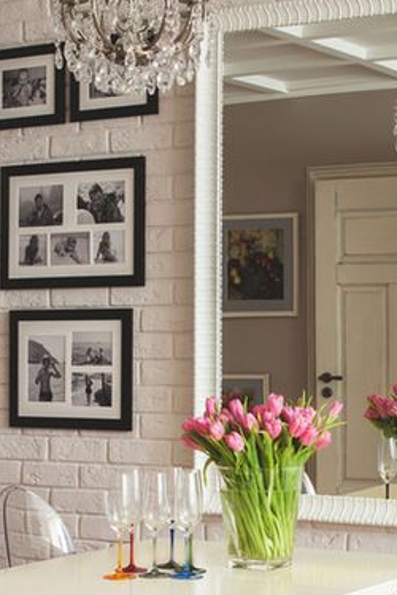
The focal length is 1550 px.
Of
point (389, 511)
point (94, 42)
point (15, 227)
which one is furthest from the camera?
point (15, 227)

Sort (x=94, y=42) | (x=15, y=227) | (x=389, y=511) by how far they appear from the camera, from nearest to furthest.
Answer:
1. (x=94, y=42)
2. (x=389, y=511)
3. (x=15, y=227)

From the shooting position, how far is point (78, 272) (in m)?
4.84

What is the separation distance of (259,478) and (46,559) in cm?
82

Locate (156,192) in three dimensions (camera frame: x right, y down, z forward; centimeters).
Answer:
(-13, -31, 471)

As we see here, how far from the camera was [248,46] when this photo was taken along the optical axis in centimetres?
454

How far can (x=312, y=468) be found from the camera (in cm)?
438

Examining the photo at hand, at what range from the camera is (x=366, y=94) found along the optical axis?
4.29 metres

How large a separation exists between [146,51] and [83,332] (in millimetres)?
1545

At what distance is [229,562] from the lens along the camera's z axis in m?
3.87

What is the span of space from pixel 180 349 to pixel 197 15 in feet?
4.54

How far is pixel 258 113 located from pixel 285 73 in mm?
135

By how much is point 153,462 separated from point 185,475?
1.05 metres

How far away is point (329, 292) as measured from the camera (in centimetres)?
434

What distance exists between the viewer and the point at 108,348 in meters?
4.77

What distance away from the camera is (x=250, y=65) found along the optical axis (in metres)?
4.54

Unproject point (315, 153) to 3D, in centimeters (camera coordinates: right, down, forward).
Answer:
(33, -40, 438)

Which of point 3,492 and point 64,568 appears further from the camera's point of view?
point 3,492

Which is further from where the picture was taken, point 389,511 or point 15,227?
point 15,227

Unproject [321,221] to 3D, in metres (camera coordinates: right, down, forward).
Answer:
(0.35, -0.21, 4.37)

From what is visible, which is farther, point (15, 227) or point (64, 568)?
point (15, 227)

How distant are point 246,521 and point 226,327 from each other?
837 mm

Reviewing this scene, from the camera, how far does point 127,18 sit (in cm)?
343
